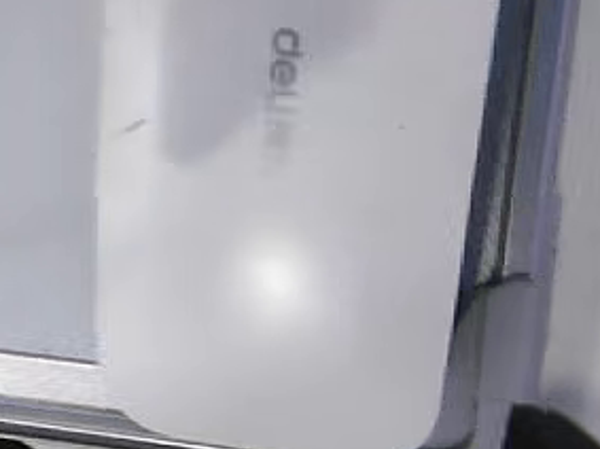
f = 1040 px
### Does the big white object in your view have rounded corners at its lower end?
Yes, it does.

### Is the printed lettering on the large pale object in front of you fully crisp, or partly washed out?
The lettering is partly washed out, fading toward one end.

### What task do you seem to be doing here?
Unclear from this close-up view

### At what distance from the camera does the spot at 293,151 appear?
The camera is 16.5cm from the spot at 293,151.

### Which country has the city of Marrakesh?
Morocco

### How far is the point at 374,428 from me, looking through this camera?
About 18.1cm from the camera.

